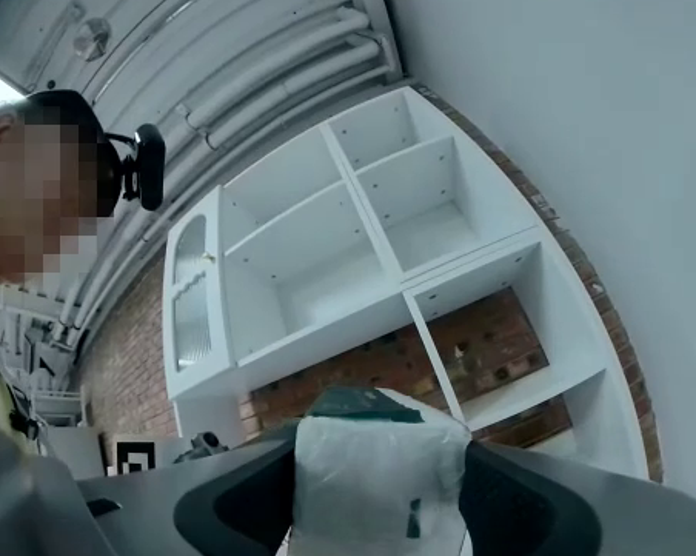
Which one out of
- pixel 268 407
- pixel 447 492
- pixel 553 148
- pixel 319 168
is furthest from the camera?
pixel 319 168

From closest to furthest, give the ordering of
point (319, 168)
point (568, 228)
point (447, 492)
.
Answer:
point (447, 492)
point (568, 228)
point (319, 168)

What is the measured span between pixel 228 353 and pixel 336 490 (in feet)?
1.656

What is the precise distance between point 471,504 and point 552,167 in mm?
839

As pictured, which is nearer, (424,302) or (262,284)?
(424,302)

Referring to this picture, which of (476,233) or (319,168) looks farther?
(319,168)

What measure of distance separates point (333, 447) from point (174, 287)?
0.806 m

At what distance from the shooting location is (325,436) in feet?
0.221

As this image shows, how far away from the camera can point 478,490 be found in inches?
1.89

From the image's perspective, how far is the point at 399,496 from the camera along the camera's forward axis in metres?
0.056

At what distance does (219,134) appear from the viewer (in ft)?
3.617

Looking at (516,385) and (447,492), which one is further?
(516,385)

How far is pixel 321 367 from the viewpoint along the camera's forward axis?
714 millimetres

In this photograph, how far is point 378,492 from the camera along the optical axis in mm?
58

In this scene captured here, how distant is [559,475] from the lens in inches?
1.19

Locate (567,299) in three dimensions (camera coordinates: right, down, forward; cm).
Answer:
(36.5, 2.0, 28.9)

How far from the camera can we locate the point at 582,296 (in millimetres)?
261

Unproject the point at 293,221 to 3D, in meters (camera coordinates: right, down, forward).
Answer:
(-0.140, -0.147, 0.607)

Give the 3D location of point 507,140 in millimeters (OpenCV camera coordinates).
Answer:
(541, -523, 687)

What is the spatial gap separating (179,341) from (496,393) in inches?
35.27

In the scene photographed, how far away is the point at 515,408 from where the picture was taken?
0.272m

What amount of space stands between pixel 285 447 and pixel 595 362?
462mm
